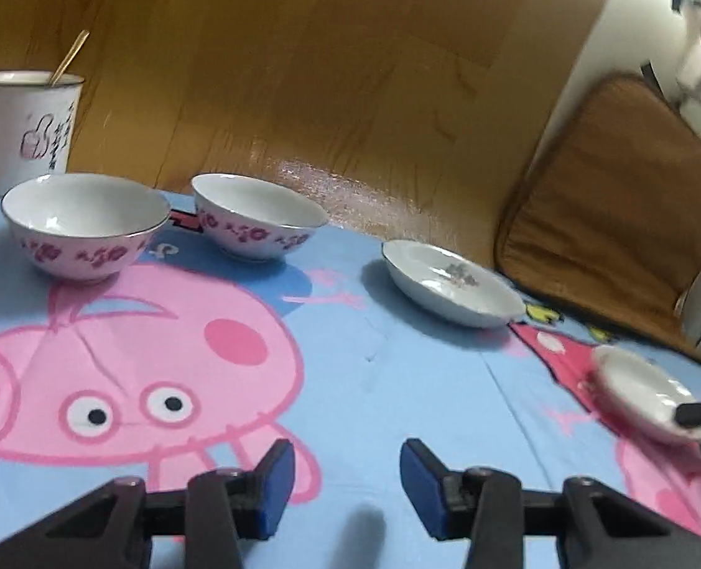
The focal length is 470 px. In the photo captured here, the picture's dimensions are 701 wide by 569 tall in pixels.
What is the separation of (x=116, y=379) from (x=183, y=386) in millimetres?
28

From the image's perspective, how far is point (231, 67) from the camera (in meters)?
0.375

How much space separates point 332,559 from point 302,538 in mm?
12

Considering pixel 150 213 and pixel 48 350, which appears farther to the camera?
pixel 150 213

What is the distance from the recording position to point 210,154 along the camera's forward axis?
0.391 m

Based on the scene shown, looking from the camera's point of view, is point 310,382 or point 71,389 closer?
point 71,389

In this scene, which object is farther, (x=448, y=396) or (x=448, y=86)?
(x=448, y=86)

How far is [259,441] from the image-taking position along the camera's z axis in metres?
0.164

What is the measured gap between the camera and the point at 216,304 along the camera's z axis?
23.3cm

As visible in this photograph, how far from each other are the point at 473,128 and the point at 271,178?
205 millimetres

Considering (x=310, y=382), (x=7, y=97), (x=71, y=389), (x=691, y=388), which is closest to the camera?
(x=71, y=389)

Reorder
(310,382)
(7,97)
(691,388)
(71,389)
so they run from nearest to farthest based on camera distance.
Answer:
1. (71,389)
2. (310,382)
3. (7,97)
4. (691,388)

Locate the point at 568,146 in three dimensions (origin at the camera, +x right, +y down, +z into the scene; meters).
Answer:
(0.230, -0.153, 0.443)

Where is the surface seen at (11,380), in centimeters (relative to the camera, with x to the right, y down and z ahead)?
(-13.0, 3.2, 14.0)

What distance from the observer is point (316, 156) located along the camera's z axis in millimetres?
429

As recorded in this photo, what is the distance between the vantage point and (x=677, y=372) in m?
0.402

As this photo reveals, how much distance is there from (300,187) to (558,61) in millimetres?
296

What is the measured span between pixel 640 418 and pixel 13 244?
40.5cm

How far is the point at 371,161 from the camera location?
17.41 inches

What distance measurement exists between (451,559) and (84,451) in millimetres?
135

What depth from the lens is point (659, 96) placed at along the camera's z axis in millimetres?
419

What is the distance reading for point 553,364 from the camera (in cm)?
30.7

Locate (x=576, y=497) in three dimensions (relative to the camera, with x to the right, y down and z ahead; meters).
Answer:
(0.046, 0.042, 0.079)
